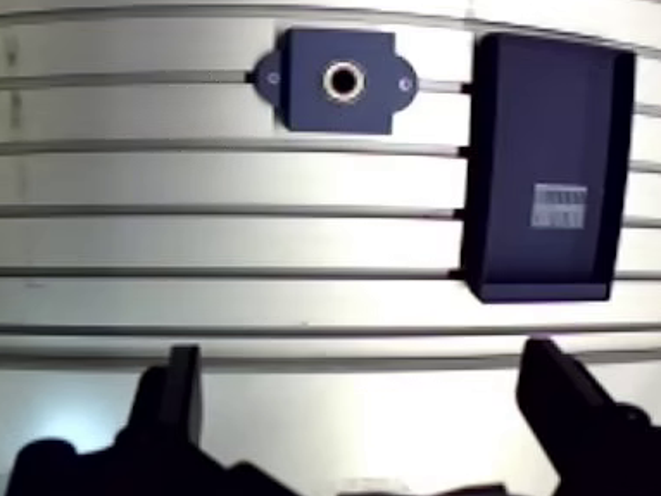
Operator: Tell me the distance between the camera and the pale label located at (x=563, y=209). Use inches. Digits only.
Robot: 20.9
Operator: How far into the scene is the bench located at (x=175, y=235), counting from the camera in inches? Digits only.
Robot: 19.5
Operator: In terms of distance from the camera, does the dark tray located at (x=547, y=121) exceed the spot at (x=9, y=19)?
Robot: Yes
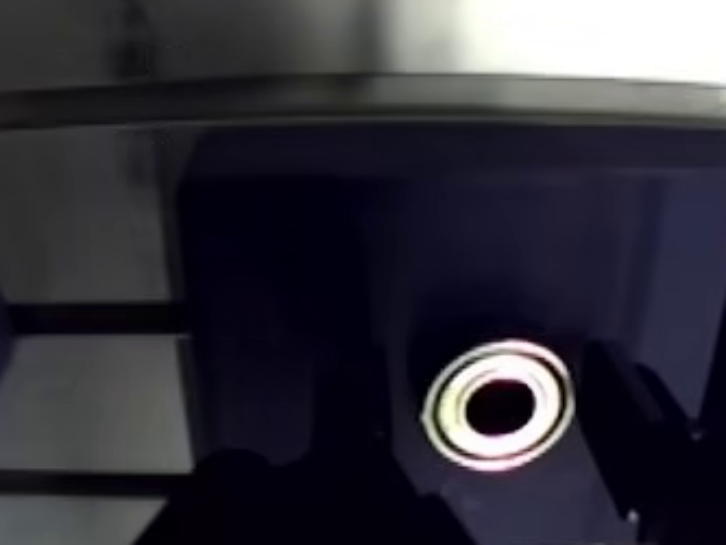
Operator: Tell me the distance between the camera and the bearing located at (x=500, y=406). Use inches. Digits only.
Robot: 7.2
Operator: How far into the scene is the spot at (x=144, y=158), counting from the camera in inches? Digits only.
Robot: 6.6
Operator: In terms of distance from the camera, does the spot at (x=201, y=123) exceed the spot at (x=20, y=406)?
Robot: No
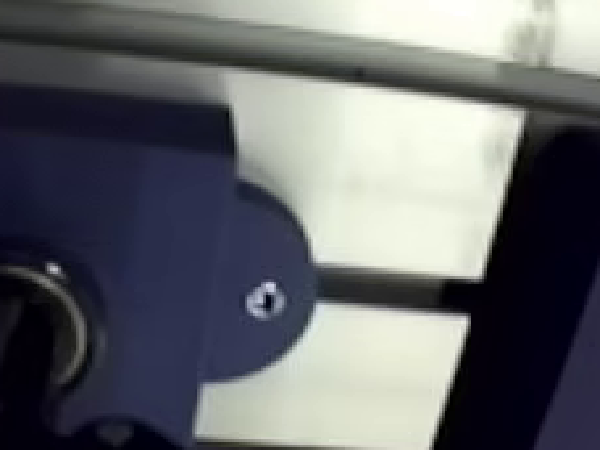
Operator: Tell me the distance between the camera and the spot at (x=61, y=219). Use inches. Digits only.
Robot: 7.0
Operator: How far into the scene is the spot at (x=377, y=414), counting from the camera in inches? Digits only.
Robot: 9.3
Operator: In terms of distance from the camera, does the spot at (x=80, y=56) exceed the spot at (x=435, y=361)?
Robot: No
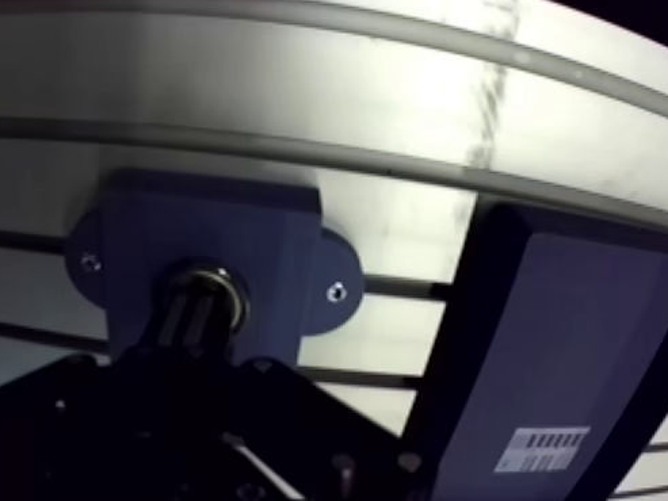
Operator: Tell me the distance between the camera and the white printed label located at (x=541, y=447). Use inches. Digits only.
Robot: 10.1
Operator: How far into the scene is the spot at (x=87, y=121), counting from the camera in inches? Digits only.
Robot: 6.9
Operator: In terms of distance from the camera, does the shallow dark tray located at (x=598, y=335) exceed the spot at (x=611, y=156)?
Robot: Yes
